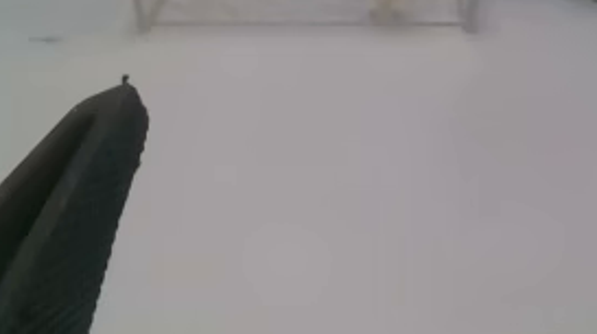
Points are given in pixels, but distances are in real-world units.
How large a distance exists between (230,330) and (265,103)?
16.5 cm

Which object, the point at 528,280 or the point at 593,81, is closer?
the point at 528,280

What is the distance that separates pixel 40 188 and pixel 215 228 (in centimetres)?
25.5

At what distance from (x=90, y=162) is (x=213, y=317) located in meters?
0.220

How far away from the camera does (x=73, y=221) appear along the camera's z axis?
100mm

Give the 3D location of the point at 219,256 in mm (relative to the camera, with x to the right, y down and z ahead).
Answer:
(-36, 42, 341)

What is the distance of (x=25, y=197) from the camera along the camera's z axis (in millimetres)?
100

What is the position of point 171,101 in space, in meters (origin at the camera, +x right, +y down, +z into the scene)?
(-0.076, -0.040, 0.441)

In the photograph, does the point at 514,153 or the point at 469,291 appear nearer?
the point at 469,291

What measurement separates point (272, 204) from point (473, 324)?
119mm

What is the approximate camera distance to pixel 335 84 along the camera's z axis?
17.53 inches

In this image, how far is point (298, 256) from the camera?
0.338 m

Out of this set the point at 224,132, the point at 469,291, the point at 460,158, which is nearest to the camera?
the point at 469,291

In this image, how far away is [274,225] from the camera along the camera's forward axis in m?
0.354

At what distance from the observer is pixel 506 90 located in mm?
429

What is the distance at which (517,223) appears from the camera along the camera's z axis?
344 mm

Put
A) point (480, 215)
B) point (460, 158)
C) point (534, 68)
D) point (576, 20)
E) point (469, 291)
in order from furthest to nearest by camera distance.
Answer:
point (576, 20), point (534, 68), point (460, 158), point (480, 215), point (469, 291)

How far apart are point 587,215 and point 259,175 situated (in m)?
0.170

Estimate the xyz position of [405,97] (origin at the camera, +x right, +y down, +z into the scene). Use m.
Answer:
(0.066, -0.043, 0.428)

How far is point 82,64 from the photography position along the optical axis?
479 mm

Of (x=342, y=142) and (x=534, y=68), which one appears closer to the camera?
(x=342, y=142)

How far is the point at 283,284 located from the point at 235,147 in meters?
0.104

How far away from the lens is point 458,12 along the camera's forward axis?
0.496 m
